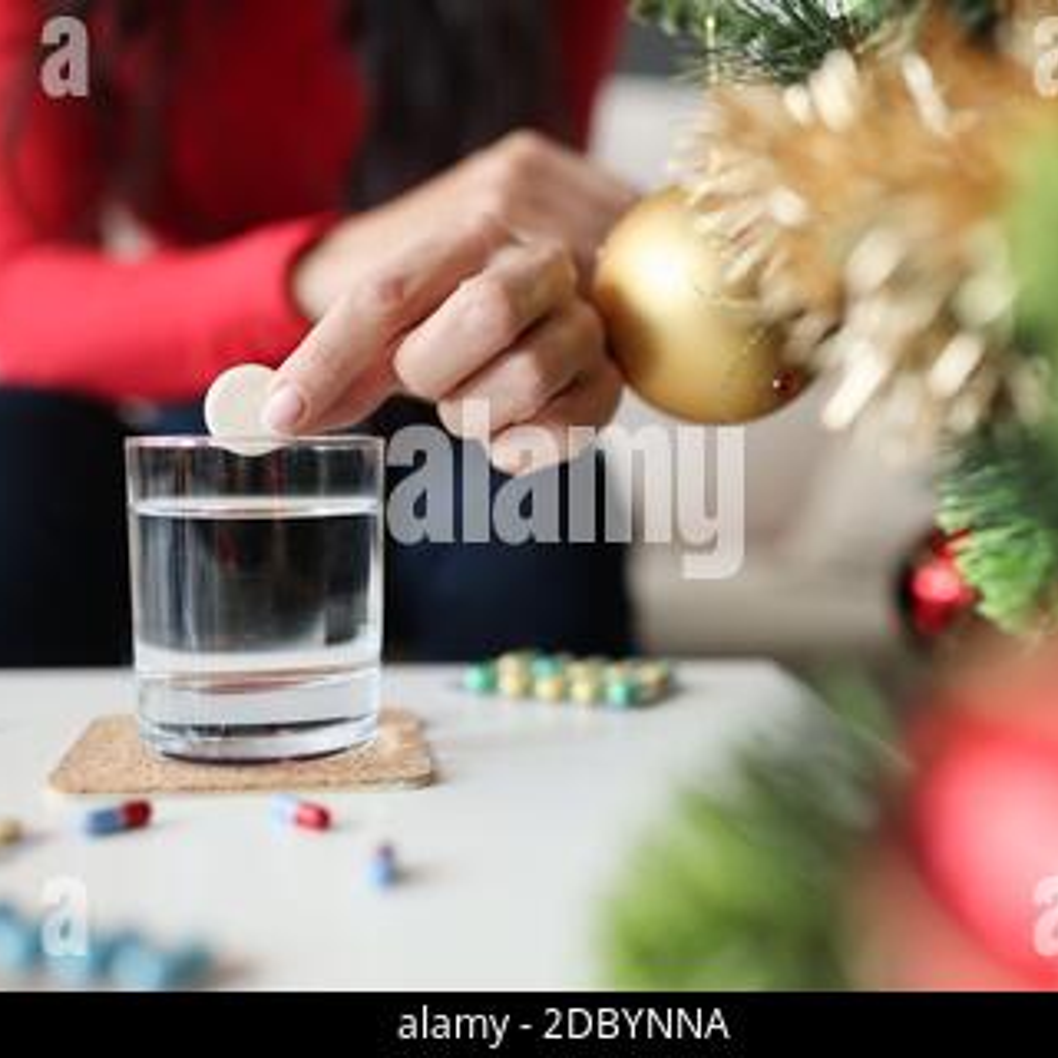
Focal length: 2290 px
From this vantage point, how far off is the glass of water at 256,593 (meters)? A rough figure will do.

I'd say 0.68 meters.

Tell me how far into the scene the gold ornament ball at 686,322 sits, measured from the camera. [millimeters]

Somewhere near 562 millimeters.

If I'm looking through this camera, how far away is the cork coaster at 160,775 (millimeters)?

Close to 679 millimeters.

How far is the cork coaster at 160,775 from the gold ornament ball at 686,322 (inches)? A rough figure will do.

About 9 inches.

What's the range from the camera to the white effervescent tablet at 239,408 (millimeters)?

It's about 634 millimeters away.

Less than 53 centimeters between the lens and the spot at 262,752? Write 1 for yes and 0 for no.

0

